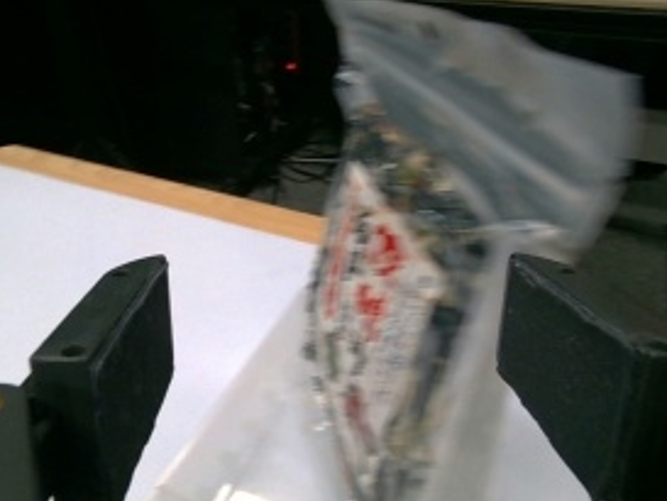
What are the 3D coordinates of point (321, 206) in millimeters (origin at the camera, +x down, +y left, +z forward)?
(-154, 46, 1865)

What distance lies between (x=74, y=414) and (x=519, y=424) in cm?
34.0

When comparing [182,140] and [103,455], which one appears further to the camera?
[182,140]

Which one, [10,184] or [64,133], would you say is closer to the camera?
[10,184]

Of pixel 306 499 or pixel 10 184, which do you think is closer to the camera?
pixel 306 499

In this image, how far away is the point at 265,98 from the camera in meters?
1.98

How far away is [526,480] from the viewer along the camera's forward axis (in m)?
0.32

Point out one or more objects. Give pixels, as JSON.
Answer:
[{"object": "bag", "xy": [409, 314]}]

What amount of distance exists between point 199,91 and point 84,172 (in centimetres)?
112.3

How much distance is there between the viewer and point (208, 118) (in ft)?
5.67

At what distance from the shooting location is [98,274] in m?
0.46

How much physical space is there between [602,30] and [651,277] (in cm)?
84.5

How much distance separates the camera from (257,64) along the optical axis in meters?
1.92

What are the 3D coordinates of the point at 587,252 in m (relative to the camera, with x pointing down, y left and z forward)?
(0.007, -0.753, 1.646)

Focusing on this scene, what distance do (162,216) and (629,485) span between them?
523 mm

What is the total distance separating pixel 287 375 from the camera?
14.80 inches

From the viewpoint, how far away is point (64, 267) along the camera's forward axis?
47.2 centimetres

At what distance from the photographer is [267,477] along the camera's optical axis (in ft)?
1.02
